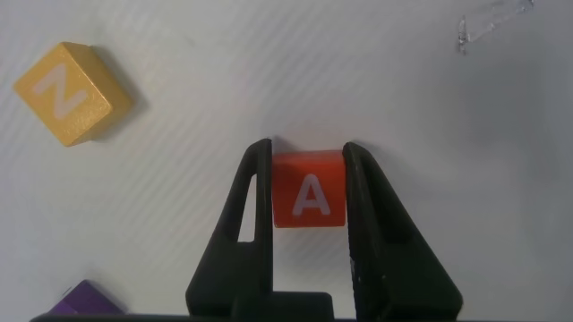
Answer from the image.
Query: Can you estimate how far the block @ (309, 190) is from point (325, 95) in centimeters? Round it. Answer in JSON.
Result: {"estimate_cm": 4}
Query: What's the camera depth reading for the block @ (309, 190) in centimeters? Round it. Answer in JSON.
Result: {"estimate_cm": 12}
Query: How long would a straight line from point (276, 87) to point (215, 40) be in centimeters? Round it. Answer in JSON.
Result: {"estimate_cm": 3}
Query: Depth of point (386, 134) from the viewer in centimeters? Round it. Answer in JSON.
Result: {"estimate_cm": 13}
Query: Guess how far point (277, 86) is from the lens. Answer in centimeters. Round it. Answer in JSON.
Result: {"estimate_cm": 12}
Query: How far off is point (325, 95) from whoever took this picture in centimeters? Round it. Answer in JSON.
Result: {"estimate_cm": 12}
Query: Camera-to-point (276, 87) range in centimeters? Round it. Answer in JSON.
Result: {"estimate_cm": 12}
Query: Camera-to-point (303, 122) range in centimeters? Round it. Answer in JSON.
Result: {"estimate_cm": 13}
